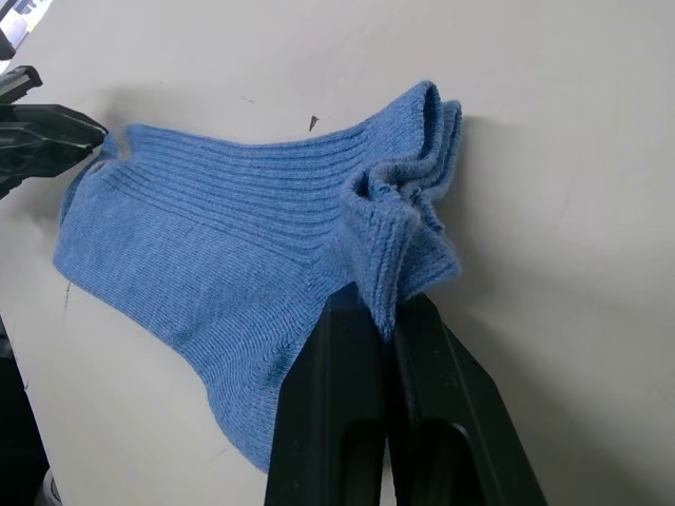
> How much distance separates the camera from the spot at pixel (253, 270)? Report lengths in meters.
Approx. 0.13 m.
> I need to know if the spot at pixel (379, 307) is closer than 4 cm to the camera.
No.
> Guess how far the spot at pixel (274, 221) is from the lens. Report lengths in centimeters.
Approx. 13 cm.
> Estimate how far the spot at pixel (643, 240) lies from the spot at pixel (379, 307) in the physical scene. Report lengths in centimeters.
Approx. 6 cm.
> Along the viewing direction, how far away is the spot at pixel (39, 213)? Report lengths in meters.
Approx. 0.27 m.
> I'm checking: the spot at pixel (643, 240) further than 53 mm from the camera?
Yes.
